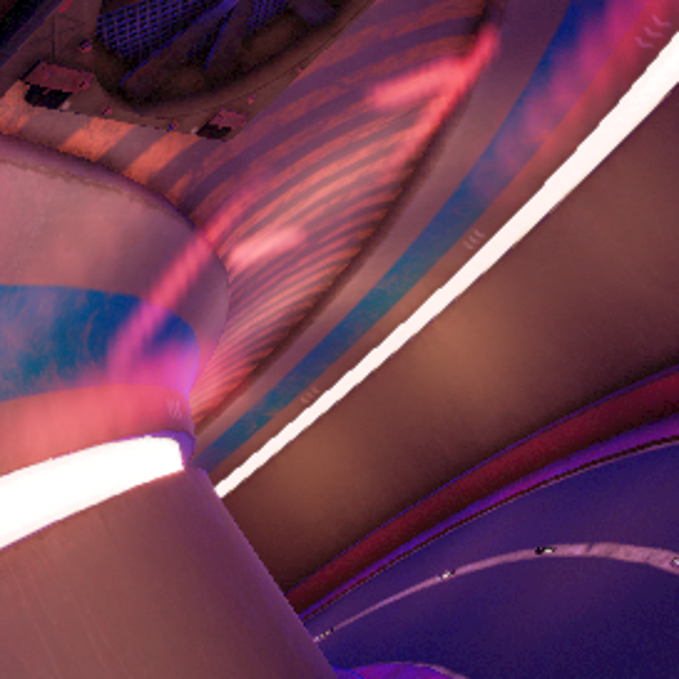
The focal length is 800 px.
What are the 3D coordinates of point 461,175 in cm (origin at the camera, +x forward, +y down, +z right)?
(2649, -569, 414)

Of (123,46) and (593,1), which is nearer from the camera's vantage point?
(123,46)

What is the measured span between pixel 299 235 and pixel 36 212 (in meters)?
16.3

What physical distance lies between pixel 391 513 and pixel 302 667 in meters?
28.6

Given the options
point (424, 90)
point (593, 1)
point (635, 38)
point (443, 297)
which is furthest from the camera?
point (443, 297)

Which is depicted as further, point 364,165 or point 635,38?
point 364,165

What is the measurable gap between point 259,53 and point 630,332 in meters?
20.3

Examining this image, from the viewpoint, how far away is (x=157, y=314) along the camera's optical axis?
52.4 ft

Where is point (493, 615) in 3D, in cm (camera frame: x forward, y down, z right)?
(2406, 726, 425)

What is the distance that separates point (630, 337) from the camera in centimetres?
2797

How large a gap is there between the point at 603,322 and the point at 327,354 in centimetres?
1626

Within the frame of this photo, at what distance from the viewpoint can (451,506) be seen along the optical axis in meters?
40.8

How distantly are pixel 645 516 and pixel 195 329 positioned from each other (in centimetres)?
1249

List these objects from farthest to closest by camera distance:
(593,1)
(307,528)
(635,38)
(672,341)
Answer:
(307,528)
(672,341)
(635,38)
(593,1)

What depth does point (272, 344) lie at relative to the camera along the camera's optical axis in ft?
130

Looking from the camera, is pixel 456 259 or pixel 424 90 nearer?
pixel 424 90

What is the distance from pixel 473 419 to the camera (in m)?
38.0

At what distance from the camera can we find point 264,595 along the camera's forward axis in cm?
1707

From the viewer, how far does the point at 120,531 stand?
12.6 metres

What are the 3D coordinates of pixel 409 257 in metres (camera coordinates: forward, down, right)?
(33.26, -3.64, 2.91)

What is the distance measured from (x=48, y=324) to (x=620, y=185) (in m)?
17.6

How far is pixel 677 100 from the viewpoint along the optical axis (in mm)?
18547

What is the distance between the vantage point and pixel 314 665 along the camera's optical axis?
682 inches
